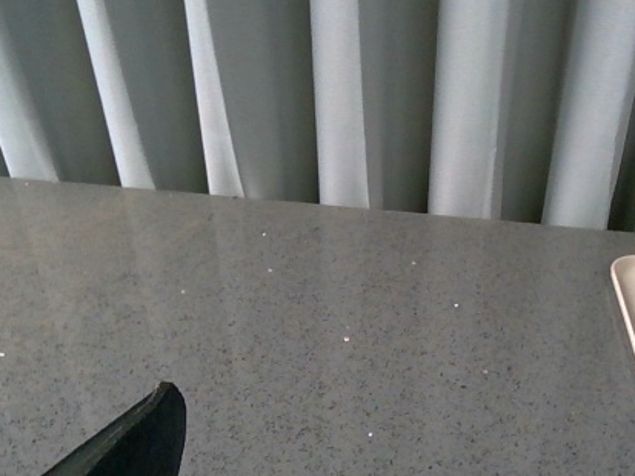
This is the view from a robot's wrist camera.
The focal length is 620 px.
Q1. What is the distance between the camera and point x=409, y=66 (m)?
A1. Roughly 0.650 m.

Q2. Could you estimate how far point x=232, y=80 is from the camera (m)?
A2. Roughly 0.670 m.

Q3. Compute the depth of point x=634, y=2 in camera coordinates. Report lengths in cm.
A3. Roughly 53.0 cm.

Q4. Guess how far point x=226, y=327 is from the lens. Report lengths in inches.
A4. Roughly 20.7 in.

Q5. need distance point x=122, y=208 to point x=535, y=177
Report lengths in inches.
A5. Roughly 19.1 in.

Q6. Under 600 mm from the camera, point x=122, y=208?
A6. No.

